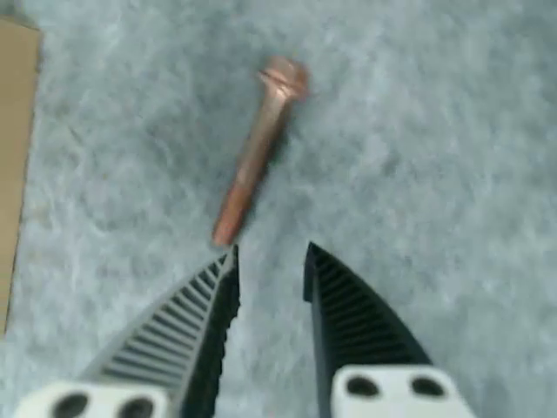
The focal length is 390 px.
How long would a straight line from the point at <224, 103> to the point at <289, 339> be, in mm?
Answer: 99 mm
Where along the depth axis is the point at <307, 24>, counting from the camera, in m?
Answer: 0.138 m
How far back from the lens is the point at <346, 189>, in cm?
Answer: 14.6 cm
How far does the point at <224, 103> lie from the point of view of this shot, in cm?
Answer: 15.0 cm
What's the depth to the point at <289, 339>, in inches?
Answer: 6.5 in
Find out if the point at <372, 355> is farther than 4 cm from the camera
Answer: yes
